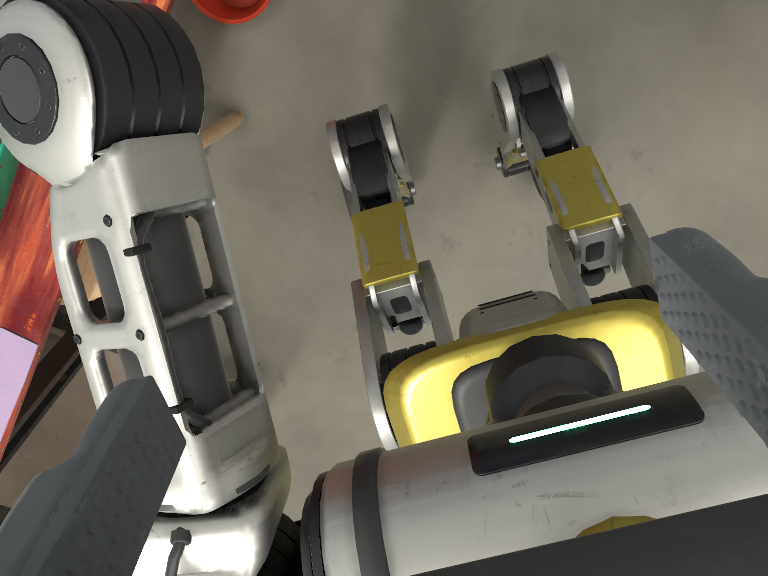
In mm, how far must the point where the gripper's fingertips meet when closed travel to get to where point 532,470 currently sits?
221

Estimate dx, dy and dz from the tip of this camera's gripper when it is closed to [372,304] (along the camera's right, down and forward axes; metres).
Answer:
(-0.017, 0.006, 0.646)

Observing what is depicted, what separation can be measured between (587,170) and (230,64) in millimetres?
825

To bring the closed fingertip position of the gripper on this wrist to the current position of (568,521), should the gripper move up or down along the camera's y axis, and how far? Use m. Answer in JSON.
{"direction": "down", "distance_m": 0.099}

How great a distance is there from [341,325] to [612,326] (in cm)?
100.5

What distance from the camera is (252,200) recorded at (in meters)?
1.47

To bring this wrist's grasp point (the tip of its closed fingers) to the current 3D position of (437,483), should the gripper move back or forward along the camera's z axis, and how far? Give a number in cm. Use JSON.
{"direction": "forward", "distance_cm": 20.4}

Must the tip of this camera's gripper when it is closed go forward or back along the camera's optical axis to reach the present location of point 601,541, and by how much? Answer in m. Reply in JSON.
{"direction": "back", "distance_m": 0.091}

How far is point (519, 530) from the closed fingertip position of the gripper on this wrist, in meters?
0.22

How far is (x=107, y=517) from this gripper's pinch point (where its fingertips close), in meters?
0.07

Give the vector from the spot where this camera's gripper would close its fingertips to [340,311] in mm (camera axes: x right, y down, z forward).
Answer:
(-104, 41, 1428)

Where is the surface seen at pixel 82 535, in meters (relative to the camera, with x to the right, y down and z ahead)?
(-0.051, 0.041, 0.115)

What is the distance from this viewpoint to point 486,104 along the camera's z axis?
4.561 feet

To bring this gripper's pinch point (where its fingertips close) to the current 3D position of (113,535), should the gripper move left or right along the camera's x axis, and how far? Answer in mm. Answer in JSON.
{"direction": "left", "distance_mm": 52}

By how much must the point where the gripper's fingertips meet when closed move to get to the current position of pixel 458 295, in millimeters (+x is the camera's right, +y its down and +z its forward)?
(166, 4, 1413)

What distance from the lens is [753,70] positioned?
1366 millimetres

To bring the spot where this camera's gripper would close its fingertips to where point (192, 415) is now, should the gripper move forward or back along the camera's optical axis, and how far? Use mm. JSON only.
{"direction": "forward", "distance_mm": 192}

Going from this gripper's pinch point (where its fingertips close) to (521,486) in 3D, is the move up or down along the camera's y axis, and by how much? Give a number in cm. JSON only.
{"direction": "down", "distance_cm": 8.6}

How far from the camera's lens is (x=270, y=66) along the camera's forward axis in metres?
1.36

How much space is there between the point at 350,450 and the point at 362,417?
105mm
